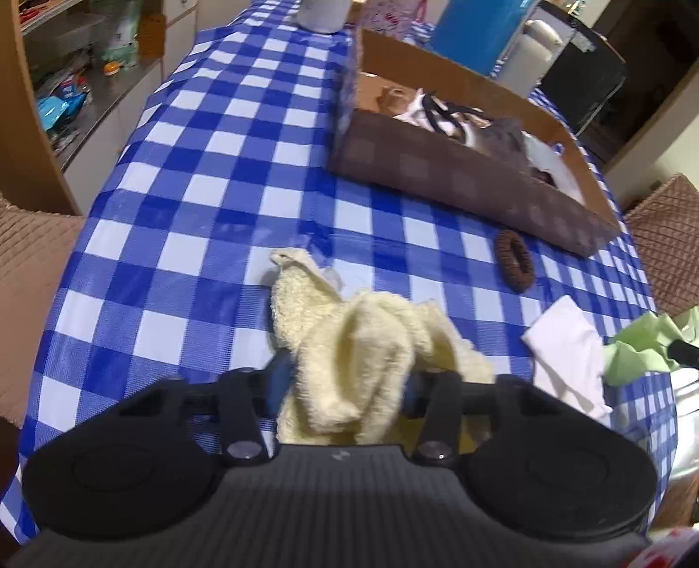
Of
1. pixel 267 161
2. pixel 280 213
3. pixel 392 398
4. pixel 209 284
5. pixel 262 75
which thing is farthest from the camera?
pixel 262 75

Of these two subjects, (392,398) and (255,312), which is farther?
(255,312)

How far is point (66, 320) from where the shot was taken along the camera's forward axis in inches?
5.58

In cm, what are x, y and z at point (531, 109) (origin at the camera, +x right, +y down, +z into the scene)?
(27.9, -24.4, 36.9)

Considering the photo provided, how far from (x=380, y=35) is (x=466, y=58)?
21.5 centimetres

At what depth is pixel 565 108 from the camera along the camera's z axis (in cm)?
83.2

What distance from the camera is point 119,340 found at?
0.493ft

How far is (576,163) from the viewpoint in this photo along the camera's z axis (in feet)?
1.16

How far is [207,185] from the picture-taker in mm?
216

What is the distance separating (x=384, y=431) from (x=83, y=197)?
88.3 cm

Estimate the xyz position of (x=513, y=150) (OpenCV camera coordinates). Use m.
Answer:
(0.170, -0.124, 0.271)

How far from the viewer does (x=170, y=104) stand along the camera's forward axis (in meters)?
0.24

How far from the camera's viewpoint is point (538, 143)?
342 mm

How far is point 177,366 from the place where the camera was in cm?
15.5

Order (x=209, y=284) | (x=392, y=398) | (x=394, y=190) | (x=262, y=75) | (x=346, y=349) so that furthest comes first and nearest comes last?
(x=262, y=75) > (x=394, y=190) > (x=209, y=284) > (x=346, y=349) > (x=392, y=398)

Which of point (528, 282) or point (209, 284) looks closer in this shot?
point (209, 284)

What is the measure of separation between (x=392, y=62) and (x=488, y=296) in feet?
1.01

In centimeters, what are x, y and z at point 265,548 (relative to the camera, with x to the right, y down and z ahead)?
(-1.1, 4.1, 3.5)

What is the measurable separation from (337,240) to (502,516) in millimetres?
199

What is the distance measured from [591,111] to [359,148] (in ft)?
3.94

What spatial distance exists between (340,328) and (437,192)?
0.17 m

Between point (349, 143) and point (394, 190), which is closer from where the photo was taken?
point (349, 143)

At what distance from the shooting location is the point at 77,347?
138 millimetres
